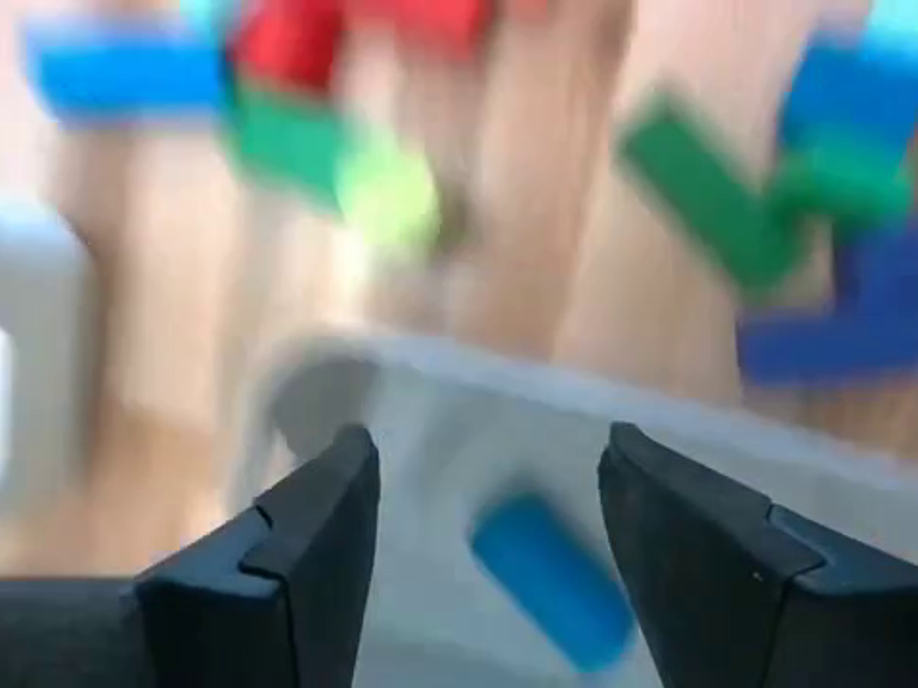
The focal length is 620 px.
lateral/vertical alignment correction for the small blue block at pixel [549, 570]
Shift 1.3 inches to the right and 3.7 inches down.
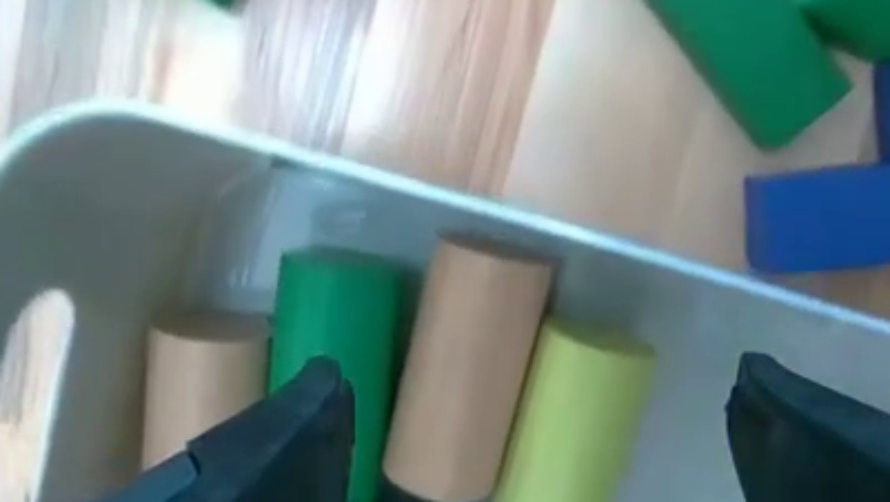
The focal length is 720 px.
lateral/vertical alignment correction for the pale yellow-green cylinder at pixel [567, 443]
Shift 0.5 inches to the right and 1.6 inches down.
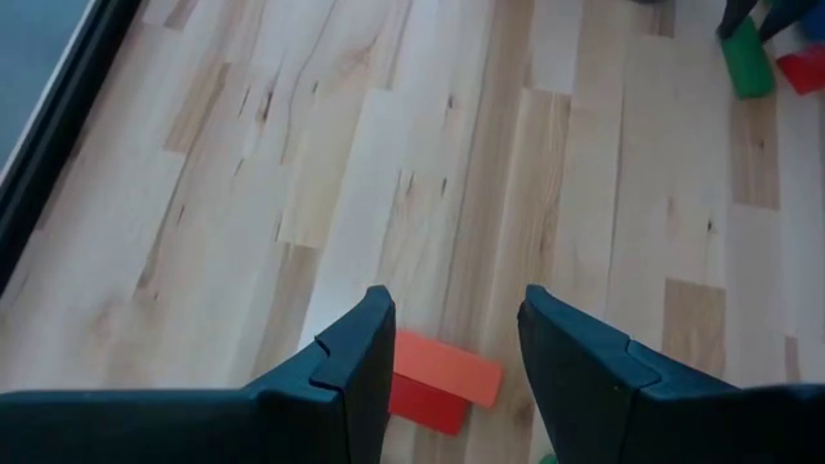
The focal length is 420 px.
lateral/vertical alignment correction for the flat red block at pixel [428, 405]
Shift 0.1 inches to the left and 5.7 inches down.
